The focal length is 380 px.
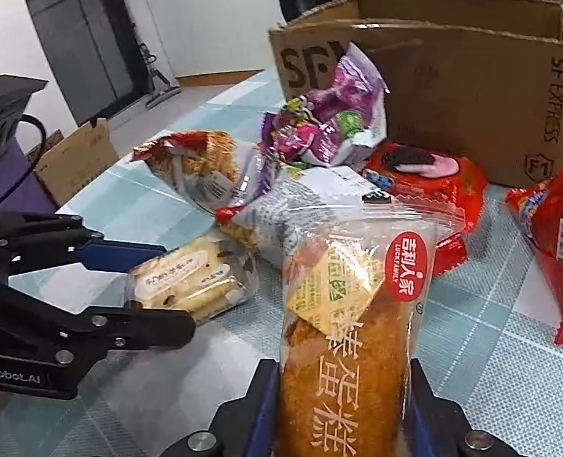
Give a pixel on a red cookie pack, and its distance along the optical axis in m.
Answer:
[425,179], 0.211 m

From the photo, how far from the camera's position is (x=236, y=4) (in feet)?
6.743

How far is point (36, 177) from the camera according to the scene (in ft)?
4.509

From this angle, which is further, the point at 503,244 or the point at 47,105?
the point at 47,105

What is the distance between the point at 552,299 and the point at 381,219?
0.123m

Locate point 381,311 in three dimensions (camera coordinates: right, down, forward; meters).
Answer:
(0.029, 0.024, 0.105)

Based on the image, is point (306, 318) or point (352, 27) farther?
point (352, 27)

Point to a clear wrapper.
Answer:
(342, 394)

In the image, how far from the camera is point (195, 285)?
0.682 feet

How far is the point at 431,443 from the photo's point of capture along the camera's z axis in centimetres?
7.1

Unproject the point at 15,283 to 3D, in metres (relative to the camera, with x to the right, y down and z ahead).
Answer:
(-0.296, 0.047, 0.334)

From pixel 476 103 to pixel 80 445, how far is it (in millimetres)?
323

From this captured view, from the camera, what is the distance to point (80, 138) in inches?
58.15

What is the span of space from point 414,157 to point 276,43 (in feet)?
0.467

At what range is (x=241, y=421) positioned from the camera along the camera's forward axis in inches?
3.33

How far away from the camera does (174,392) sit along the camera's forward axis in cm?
18.5

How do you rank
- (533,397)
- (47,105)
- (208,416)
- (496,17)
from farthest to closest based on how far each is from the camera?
(47,105) > (496,17) > (208,416) > (533,397)

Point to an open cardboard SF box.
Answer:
(450,69)

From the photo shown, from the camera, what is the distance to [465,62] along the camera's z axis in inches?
7.73

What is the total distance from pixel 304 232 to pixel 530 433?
12.6 centimetres
